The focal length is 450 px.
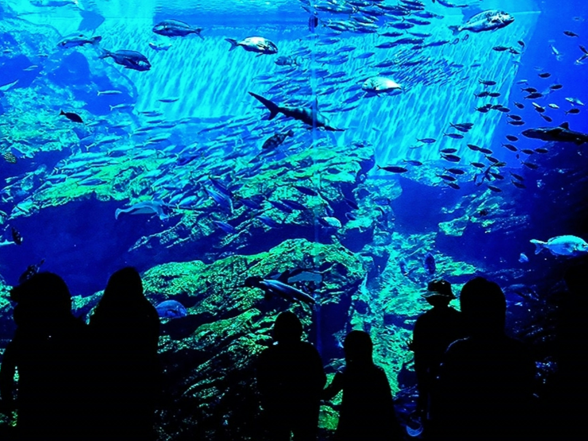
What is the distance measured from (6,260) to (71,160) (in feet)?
16.6

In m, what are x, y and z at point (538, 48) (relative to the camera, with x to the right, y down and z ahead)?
(15.38, -10.93, 30.08)

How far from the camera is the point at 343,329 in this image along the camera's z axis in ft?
33.6

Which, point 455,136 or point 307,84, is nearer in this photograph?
point 455,136

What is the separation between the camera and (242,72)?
1658 inches

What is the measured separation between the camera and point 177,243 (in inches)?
519

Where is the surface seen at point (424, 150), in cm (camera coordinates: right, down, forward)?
(1291, -704, 4685)

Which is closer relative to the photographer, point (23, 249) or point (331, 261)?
point (331, 261)

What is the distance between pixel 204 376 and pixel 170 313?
1635mm

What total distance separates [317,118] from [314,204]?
7.67 m

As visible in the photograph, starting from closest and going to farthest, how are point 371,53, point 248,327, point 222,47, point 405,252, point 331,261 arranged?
point 248,327, point 331,261, point 371,53, point 405,252, point 222,47

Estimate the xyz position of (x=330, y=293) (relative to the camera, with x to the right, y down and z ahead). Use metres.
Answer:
(0.72, 1.50, 9.51)

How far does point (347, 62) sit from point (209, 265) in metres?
28.6

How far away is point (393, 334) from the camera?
13.6 metres

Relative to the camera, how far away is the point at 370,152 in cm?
1824

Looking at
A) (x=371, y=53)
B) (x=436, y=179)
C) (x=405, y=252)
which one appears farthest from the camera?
(x=436, y=179)

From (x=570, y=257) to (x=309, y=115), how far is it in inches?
359

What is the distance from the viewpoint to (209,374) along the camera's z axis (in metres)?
5.16

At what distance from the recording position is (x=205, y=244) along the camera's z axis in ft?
43.3

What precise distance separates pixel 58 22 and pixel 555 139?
35337 mm

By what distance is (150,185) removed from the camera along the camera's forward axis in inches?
606

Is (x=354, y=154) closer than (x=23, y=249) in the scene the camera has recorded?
No

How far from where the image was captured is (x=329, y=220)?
1200cm
